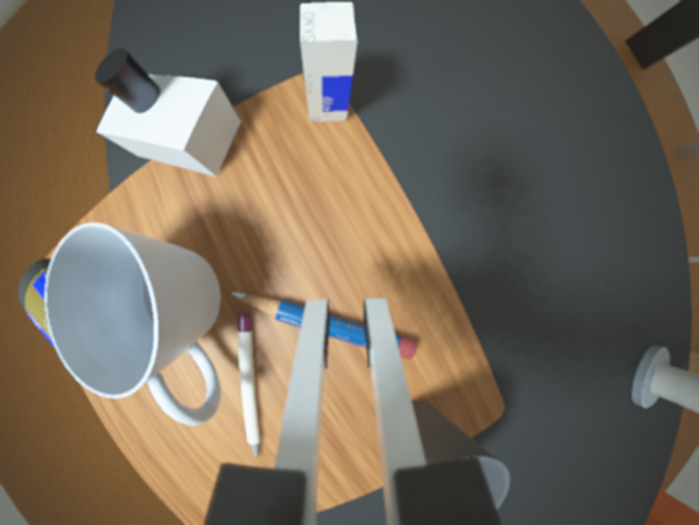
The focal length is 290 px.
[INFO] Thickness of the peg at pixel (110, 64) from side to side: 25 mm
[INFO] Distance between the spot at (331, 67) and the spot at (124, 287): 210 mm
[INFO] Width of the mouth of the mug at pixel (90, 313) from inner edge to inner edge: 87 mm
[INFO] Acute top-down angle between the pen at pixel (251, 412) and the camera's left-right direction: 89 degrees
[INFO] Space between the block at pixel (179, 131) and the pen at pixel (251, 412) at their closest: 107 mm
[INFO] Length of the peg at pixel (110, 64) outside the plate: 45 mm
